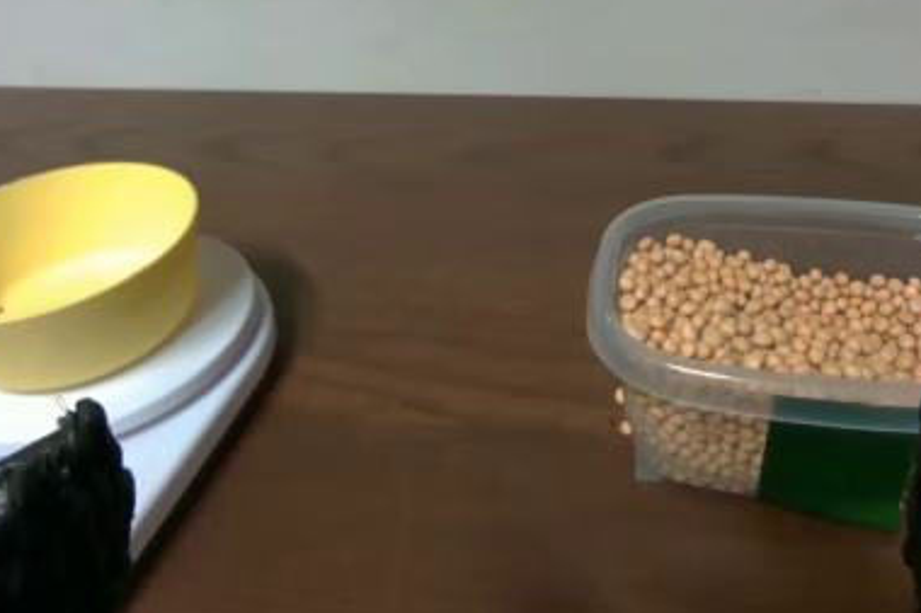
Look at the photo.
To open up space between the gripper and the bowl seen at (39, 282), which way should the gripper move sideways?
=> right
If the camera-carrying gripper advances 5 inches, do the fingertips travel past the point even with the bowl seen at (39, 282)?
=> no
